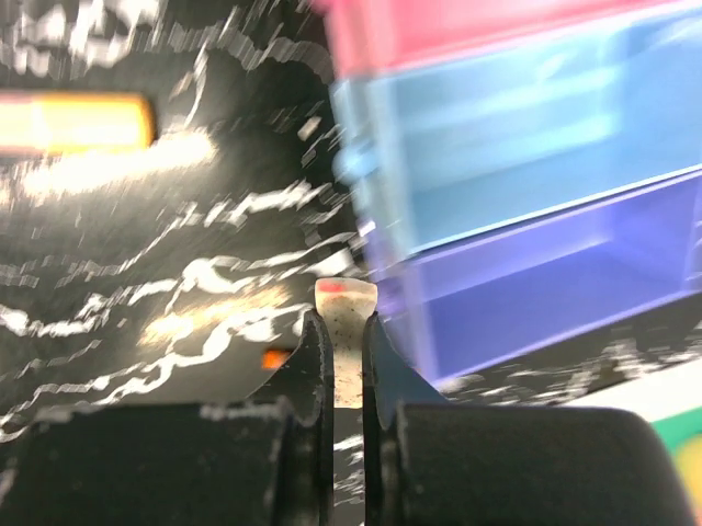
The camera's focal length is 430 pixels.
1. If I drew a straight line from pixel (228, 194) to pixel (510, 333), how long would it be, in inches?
~6.8 inches
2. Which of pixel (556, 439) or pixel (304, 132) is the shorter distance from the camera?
pixel (556, 439)
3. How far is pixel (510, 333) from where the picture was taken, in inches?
~9.5 inches
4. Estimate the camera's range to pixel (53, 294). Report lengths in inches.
~9.0 inches
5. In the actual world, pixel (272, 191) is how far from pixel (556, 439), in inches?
~8.6 inches
